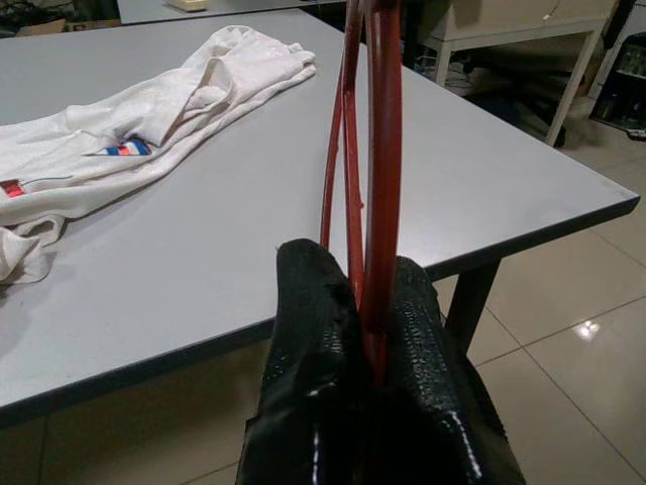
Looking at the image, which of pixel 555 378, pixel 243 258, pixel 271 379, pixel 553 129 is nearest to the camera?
pixel 271 379

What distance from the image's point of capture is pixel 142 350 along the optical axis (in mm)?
209

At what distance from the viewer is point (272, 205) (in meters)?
0.304

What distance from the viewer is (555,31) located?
1043mm

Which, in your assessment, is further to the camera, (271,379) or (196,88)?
(196,88)

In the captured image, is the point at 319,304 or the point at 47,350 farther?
the point at 47,350

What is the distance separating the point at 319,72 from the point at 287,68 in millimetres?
50

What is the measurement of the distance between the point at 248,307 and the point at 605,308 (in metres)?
1.210

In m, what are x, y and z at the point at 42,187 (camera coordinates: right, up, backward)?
(-0.186, 0.034, -0.276)

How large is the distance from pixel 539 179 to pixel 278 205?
0.696ft

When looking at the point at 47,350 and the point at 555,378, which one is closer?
the point at 47,350

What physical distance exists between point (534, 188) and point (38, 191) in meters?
0.359

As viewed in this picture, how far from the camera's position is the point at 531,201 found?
0.307 meters

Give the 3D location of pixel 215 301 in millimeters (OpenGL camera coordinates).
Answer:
(-59, -36, -233)

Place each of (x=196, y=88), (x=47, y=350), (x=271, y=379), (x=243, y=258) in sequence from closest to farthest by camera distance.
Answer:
(x=271, y=379), (x=47, y=350), (x=243, y=258), (x=196, y=88)

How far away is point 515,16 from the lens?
98.2 centimetres

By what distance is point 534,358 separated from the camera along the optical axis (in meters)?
1.001

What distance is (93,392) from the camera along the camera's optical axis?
198 mm

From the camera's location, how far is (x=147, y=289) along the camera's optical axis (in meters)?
0.241

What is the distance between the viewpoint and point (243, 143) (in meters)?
0.378

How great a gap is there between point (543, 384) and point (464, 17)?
0.874 m

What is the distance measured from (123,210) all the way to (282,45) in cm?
37.4

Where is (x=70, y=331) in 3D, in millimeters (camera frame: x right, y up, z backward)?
(-133, -50, -218)
